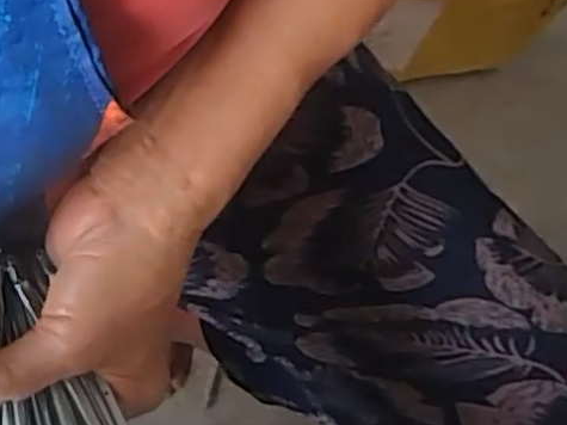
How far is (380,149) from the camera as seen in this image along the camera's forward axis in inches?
17.17

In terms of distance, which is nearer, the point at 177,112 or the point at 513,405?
the point at 177,112

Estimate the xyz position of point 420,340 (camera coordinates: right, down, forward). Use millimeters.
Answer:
(66, 67, 446)

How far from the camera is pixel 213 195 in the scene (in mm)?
308

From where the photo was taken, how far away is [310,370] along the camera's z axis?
47.7 cm

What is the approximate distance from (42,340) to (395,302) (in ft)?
0.695

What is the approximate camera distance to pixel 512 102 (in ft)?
4.294

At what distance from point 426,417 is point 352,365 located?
45mm

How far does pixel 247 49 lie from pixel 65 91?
0.098m

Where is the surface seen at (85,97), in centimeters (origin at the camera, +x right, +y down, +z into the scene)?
(-6.2, -3.7, 23.9)

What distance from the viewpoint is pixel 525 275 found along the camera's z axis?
44.9 centimetres

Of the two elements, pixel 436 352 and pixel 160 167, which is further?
pixel 436 352

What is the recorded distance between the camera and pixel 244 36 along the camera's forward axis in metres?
0.314

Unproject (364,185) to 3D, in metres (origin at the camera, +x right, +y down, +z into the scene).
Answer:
(0.038, -0.014, 0.433)

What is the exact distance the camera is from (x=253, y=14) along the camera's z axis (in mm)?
314

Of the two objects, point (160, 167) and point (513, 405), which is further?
point (513, 405)

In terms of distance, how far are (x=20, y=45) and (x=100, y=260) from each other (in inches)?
3.90

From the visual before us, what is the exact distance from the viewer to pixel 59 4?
205mm

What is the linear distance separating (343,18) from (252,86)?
0.045 meters

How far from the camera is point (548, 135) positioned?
128.2 centimetres

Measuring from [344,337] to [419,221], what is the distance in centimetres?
7.5
